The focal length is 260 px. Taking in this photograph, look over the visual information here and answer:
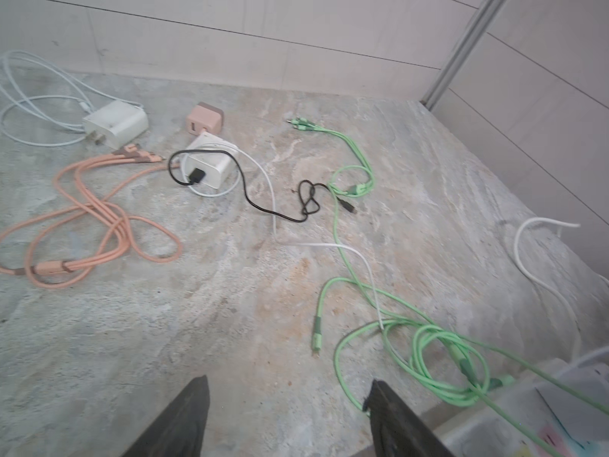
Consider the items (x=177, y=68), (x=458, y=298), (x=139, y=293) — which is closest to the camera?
(x=139, y=293)

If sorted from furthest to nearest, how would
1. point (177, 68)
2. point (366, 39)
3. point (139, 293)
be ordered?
1. point (366, 39)
2. point (177, 68)
3. point (139, 293)

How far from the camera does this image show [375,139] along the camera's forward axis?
0.550 meters

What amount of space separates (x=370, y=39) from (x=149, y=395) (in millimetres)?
710

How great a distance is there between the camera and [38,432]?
0.154 metres

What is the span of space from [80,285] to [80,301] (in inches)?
0.58

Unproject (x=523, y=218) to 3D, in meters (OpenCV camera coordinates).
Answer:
(0.437, -0.017, 0.542)

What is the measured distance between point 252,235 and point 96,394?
0.634ft

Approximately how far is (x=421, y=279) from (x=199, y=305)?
284 mm

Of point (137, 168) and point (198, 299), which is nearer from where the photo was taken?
point (198, 299)

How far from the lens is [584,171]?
551 mm

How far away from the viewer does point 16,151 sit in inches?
10.81

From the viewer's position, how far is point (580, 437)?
239mm

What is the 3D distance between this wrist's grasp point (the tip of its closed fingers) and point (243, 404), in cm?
14.5

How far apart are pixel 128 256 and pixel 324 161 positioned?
318 mm

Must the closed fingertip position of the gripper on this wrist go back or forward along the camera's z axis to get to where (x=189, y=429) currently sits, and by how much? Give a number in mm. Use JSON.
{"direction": "back", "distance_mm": 22}

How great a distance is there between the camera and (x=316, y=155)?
0.450 meters

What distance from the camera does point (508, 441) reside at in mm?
225

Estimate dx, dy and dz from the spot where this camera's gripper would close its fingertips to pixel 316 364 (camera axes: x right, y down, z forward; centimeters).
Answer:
(1.7, 6.7, 15.0)

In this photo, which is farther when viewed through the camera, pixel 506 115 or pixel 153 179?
pixel 506 115

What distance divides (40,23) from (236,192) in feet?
1.231

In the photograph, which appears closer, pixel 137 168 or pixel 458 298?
pixel 137 168

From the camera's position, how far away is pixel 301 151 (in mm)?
445

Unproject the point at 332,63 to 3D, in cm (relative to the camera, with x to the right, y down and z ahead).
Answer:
(6.0, -34.6, 60.3)

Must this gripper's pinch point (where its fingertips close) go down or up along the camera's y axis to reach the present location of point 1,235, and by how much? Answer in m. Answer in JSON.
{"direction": "up", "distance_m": 0.050}

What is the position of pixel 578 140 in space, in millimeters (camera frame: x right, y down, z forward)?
(541, -161, 555)

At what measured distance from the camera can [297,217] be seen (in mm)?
348
